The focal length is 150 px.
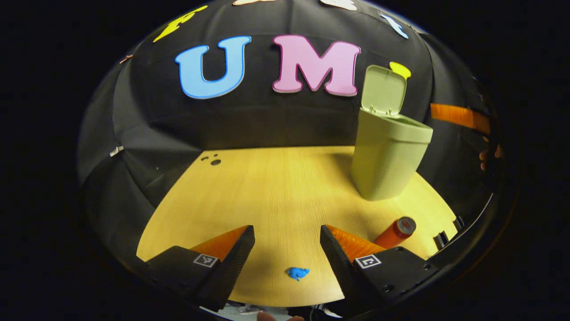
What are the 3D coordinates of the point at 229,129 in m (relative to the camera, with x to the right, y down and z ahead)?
(-0.255, -0.178, 0.597)

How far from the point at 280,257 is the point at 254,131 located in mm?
556

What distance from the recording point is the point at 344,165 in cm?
55.6

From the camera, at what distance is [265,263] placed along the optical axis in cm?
23.5

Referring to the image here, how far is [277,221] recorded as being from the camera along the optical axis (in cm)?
34.0

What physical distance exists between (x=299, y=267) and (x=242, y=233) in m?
0.21

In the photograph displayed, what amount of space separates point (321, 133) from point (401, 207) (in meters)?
0.49

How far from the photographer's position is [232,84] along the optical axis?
0.43m

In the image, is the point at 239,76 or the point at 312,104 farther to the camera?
the point at 312,104

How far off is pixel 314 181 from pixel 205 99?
22.38 inches

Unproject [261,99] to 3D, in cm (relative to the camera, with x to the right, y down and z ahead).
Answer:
(-9.7, -29.0, 50.8)

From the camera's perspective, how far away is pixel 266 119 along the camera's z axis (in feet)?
1.89

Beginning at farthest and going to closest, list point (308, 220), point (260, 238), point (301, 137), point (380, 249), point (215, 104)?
point (301, 137), point (215, 104), point (308, 220), point (260, 238), point (380, 249)

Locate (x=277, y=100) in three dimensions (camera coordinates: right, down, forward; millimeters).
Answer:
(-34, -285, 518)

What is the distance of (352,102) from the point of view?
0.52m

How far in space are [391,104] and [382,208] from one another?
408 millimetres

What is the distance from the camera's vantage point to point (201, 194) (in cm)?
42.3

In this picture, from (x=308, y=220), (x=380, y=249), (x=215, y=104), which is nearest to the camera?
(x=380, y=249)

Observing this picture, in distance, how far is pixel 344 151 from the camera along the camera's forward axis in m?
0.66

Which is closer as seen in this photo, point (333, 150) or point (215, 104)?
point (215, 104)

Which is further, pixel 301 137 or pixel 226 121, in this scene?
pixel 301 137

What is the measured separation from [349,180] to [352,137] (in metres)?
0.30

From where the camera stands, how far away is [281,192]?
1.426 ft
